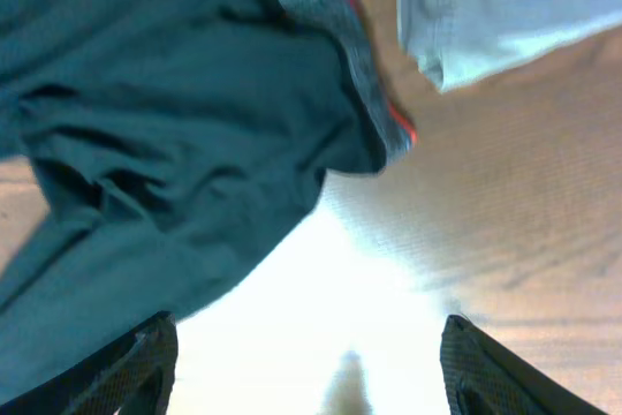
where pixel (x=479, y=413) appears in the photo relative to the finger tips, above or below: below
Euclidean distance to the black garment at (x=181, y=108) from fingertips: 0.259 metres
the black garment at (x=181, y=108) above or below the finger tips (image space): above
